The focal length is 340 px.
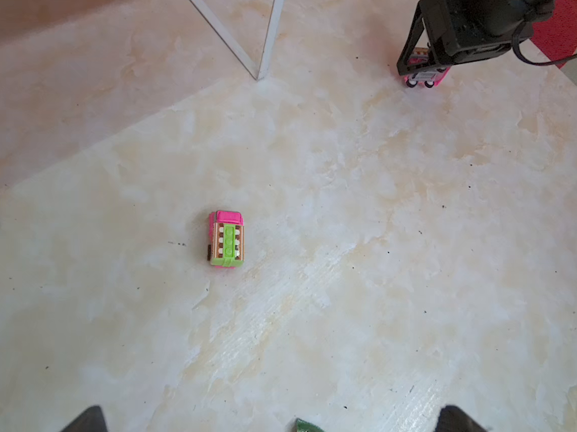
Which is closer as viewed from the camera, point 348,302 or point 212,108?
point 348,302

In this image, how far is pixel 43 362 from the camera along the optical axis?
0.231m

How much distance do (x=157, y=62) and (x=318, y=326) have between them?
0.294 m

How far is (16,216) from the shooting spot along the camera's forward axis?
0.262 meters

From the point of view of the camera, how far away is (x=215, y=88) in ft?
1.175

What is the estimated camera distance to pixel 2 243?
252mm

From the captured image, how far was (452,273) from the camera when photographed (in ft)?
1.136

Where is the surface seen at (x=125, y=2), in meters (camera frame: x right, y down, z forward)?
(-0.179, -0.218, 0.371)

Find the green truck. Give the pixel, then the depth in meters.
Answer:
(225,238), 0.266 meters

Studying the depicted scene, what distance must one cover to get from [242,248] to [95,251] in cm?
12.0

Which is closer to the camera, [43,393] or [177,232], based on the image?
[43,393]

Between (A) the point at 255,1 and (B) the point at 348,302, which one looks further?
(A) the point at 255,1

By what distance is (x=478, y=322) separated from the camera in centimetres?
33.3

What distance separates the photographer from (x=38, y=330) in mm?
237

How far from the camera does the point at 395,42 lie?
45.9 centimetres

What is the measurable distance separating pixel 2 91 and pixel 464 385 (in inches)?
18.96

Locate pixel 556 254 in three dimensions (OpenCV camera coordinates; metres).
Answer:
(0.296, 0.041, 0.390)

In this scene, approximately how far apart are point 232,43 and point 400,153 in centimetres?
22.1
